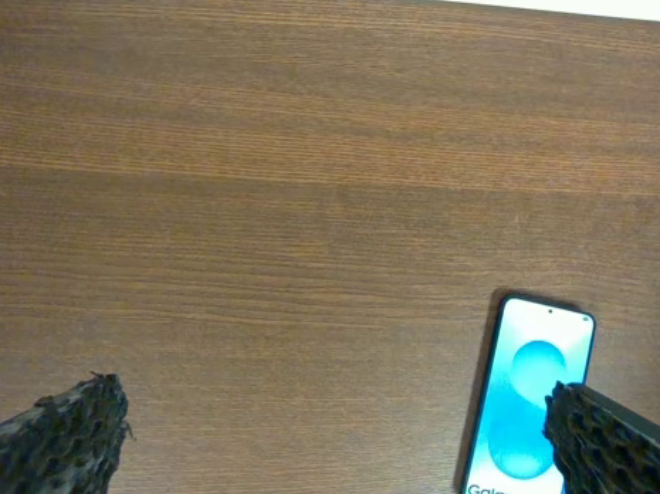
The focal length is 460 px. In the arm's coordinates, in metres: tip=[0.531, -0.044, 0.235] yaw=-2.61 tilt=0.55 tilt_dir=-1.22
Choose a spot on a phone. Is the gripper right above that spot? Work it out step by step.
Phone: at (544, 331)
Spot straight below the gripper: (304, 315)
Gap right in the image ≈ 0.180 m
Gap up in the image ≈ -0.011 m
Image right, in the arm's axes = (cos(yaw), sin(yaw)) = (cos(-2.61), sin(-2.61)) = (-0.862, -0.507)
Image up, in the arm's axes = (-sin(yaw), cos(yaw)) = (0.507, -0.862)
Move = gap right * image right + gap up * image up = 0.180 * (-0.862, -0.507) + (-0.011) * (0.507, -0.862) = (-0.161, -0.082) m
Goal = tip + move = (0.531, -0.044) + (-0.161, -0.082) = (0.370, -0.126) m
Distance to move = sqrt((-0.161)^2 + (-0.082)^2) = 0.181 m
Lined up (within 0.02 m)? 0.181 >= 0.02, so no
